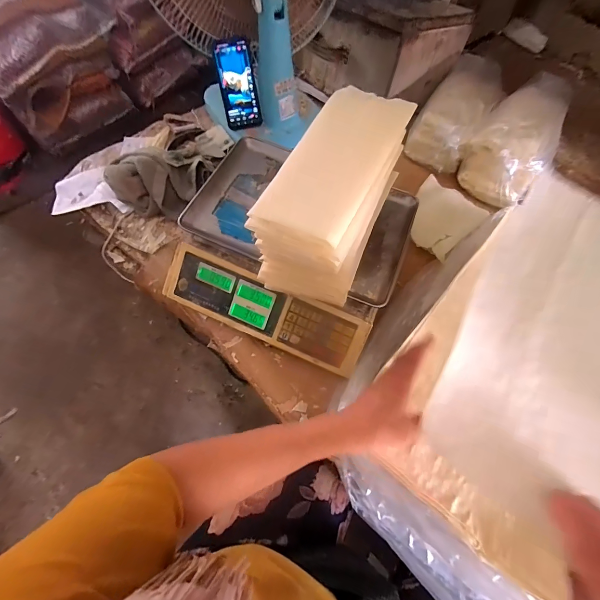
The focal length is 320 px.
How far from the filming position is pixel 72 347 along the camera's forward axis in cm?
100.9

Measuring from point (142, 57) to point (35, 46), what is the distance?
1.352ft

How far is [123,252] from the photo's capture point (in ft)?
2.152

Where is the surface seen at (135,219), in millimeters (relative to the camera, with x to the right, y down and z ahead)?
(-334, -162, 651)

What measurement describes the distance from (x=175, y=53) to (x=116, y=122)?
43.4 cm

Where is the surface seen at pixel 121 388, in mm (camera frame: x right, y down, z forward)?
(-539, 268, 969)

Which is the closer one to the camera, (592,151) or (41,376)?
(592,151)

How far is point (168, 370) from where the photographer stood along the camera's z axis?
3.259ft

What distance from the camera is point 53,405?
0.925m

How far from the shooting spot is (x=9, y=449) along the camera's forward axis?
0.850 m

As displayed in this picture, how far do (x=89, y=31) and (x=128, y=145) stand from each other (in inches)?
31.52

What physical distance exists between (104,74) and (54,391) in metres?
1.197

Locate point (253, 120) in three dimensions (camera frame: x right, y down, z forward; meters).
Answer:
(-0.103, -0.396, 0.710)

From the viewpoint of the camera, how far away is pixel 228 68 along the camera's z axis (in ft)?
2.117

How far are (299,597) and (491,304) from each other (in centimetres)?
38.1

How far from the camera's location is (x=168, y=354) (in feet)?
3.338

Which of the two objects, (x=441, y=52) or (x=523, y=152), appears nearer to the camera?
(x=523, y=152)

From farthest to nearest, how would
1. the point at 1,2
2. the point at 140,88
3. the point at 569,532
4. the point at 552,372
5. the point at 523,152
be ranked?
the point at 140,88
the point at 1,2
the point at 523,152
the point at 552,372
the point at 569,532

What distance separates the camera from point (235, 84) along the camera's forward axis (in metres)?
0.664

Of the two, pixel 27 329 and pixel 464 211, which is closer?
pixel 464 211

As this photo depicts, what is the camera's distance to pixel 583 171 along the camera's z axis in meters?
0.742

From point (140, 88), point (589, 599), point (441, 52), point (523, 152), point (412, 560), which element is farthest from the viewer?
point (140, 88)

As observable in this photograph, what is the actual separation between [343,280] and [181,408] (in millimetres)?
753
